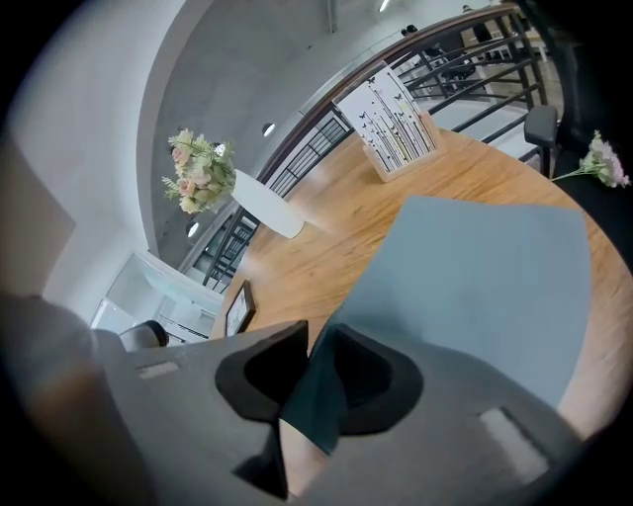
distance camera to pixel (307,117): 0.65 metres
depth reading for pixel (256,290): 0.37 metres
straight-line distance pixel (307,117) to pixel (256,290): 0.88 metres
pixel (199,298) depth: 2.27 metres
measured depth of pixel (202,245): 4.69 metres
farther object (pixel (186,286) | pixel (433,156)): pixel (186,286)
